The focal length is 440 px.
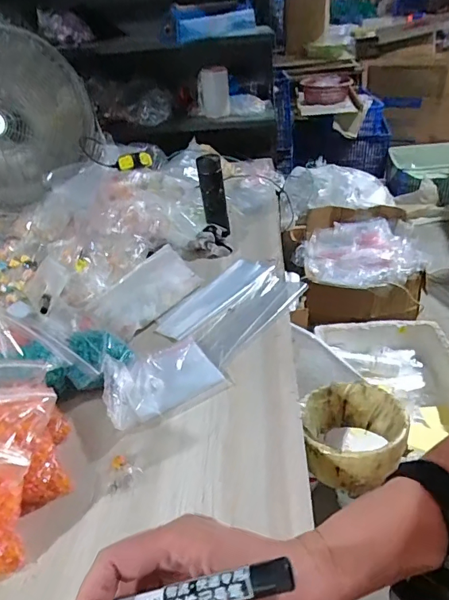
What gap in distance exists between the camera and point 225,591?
20.2cm

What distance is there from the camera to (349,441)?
3.772ft

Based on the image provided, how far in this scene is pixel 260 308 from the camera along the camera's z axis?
36.26 inches

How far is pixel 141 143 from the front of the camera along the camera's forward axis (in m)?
1.466

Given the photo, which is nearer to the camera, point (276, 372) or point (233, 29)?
point (276, 372)

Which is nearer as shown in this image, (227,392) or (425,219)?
(227,392)

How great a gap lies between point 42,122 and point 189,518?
1359 mm

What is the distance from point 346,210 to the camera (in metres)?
1.973

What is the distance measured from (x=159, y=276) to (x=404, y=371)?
0.938 metres

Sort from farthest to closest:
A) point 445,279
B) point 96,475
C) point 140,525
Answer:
point 445,279, point 96,475, point 140,525

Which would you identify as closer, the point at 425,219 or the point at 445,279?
the point at 445,279

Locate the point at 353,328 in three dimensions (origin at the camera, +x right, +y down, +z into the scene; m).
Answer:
(0.450, 0.099, 1.510)

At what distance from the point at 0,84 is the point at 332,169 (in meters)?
1.326

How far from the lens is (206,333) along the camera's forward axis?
0.859 meters

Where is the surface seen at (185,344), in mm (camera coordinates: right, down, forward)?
(-76, 86, 844)

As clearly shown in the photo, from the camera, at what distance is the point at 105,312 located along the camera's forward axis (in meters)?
0.852

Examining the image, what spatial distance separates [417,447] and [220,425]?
2.625 feet

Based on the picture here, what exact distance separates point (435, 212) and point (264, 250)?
1.802 meters

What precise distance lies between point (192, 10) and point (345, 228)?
1.040 m

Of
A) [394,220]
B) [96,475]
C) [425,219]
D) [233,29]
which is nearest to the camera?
[96,475]

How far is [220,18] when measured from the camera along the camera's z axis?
1584mm

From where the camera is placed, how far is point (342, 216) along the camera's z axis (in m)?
1.982

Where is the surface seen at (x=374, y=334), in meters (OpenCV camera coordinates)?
(0.523, 0.122, 1.513)
